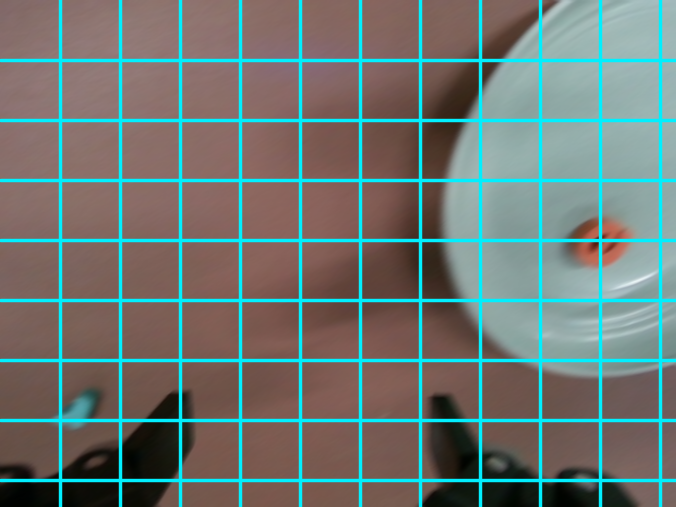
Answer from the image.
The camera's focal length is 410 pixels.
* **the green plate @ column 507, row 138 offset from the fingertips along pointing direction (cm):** 3.7
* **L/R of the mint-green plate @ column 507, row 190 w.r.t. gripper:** right
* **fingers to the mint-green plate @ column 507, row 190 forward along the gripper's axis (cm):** 4.6
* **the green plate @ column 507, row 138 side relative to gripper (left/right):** right
